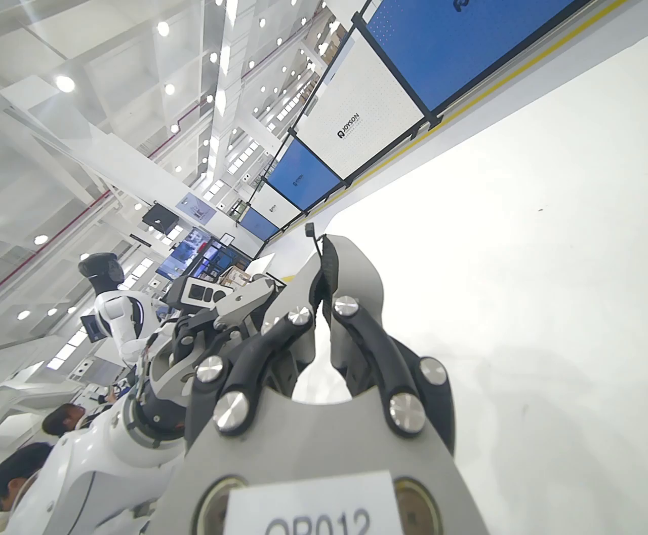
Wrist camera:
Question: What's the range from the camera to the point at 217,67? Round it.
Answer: 437 cm.

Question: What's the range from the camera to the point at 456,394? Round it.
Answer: 18 cm.

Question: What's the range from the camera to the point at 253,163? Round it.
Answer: 560 cm.

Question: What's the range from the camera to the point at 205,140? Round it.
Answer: 525 cm.

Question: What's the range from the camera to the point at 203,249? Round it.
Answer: 369 cm.

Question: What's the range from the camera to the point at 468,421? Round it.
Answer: 17 cm.

